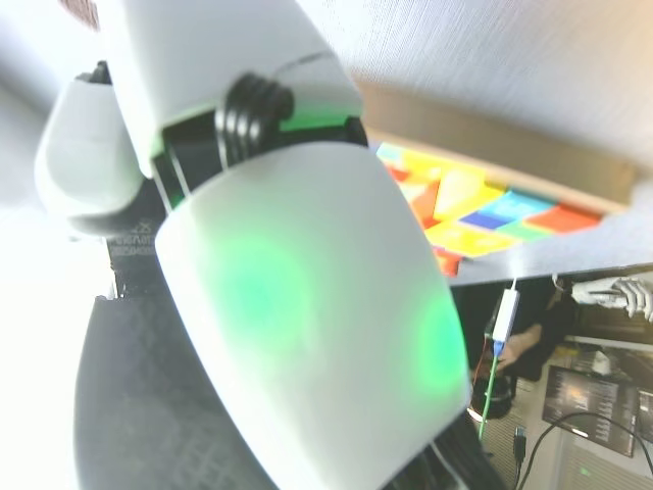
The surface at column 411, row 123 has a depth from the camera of 16.0 centimeters.
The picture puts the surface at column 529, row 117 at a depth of 16.1 centimeters.
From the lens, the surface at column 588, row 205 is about 17.5 centimeters away.
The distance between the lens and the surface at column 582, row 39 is 11.3 centimeters.
